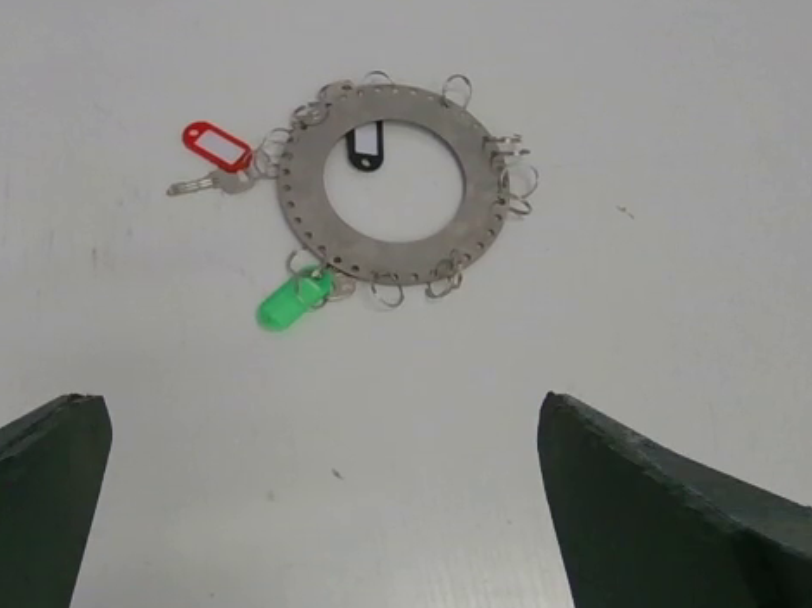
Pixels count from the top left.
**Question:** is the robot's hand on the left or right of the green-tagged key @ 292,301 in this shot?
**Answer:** right

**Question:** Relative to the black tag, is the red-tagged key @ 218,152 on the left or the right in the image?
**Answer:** left

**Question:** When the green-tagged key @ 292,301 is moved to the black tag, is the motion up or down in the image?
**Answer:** up

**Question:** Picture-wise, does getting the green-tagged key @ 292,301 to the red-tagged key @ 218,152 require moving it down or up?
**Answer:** up

